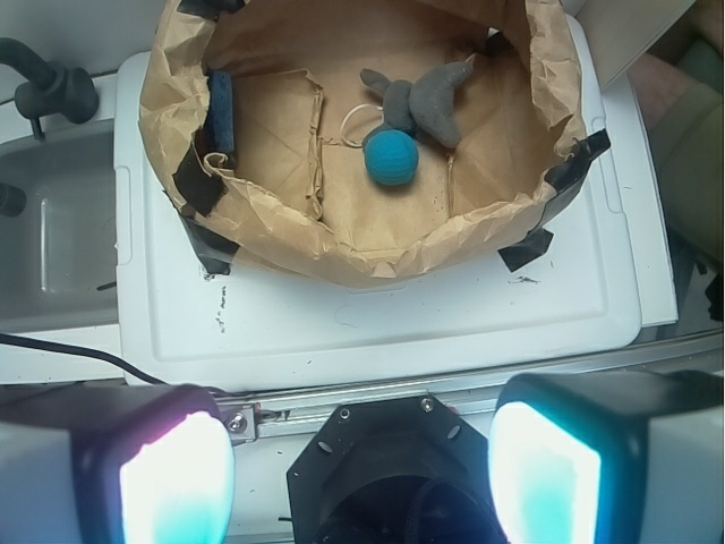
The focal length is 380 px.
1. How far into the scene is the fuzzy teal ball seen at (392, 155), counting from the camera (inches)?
10.8
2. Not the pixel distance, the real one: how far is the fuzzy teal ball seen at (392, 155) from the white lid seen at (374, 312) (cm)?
12.1
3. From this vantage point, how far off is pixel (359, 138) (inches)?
12.0
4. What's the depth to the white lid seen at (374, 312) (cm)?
29.9
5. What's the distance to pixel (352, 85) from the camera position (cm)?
30.8
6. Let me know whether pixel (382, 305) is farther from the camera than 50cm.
No
